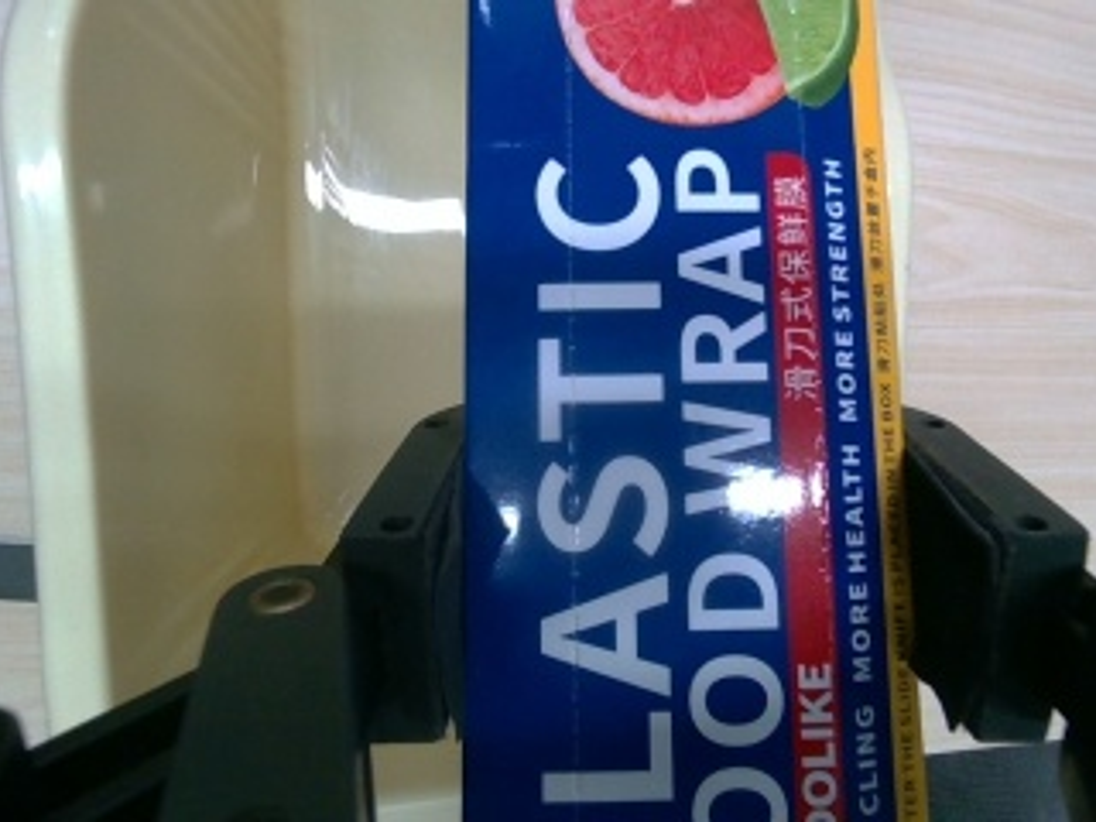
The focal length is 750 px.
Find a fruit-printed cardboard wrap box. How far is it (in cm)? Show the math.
Position in the image: (690, 686)
Opposite edges: (467, 411), (899, 411)
Apparent span = 899 − 467 = 432 px
Physical span ≈ 5.0 cm
Distance = focal length × physical span ÷ apparent span = 750 × 5.0 ÷ 432 = 8.7 cm
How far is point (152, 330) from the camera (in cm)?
15.5
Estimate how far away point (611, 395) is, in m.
0.08
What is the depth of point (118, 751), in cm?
6.3
